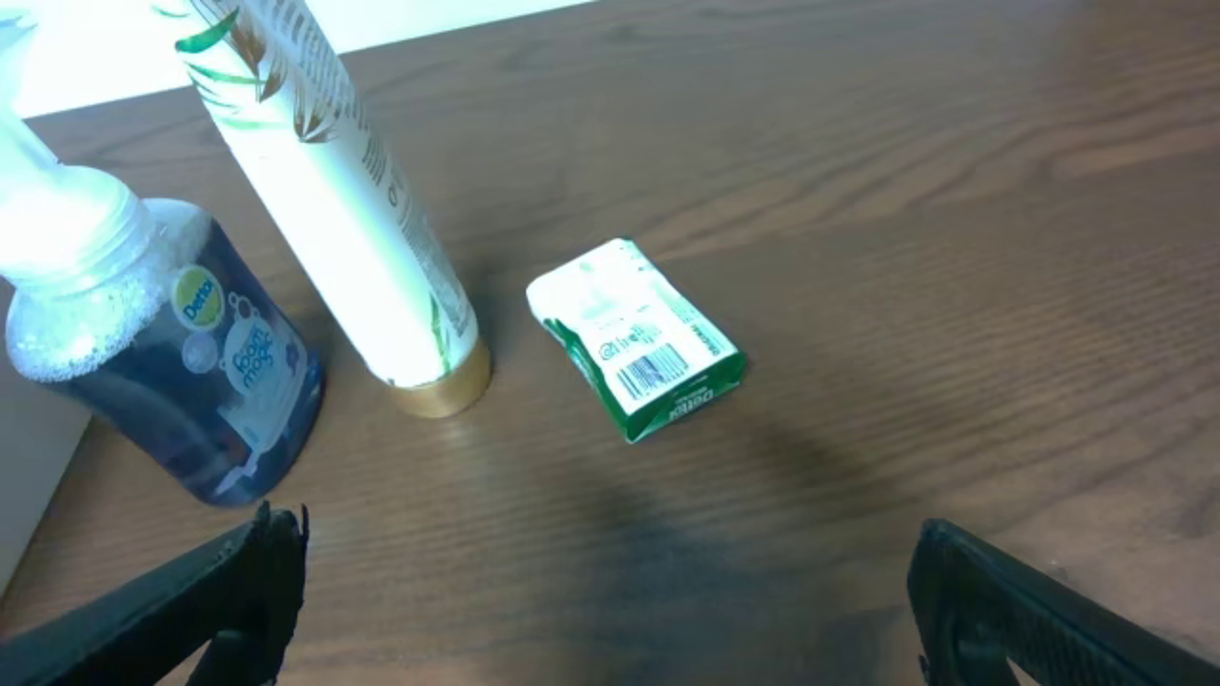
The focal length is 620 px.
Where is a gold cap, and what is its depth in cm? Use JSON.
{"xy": [439, 399], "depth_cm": 25.8}
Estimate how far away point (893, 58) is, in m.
0.415
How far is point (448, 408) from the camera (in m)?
0.264
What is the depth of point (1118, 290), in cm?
26.4
